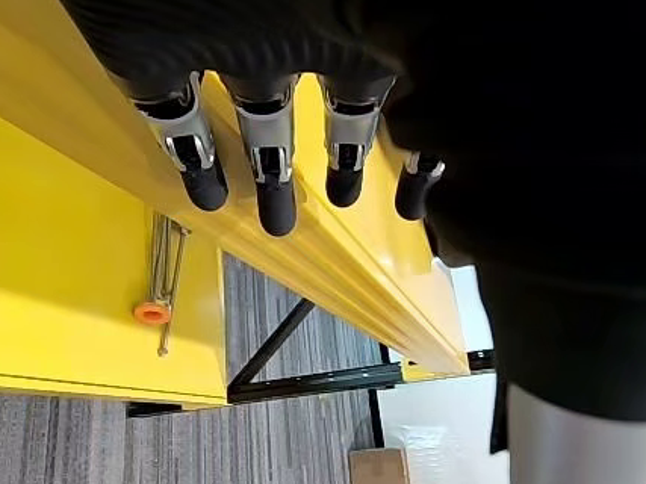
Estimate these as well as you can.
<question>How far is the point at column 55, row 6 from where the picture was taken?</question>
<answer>About 10.5 centimetres.</answer>
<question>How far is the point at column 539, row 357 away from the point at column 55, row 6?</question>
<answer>About 11.5 centimetres.</answer>
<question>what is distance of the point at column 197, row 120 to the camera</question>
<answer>About 12.1 centimetres.</answer>
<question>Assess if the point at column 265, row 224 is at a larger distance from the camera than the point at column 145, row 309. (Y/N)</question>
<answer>N.</answer>
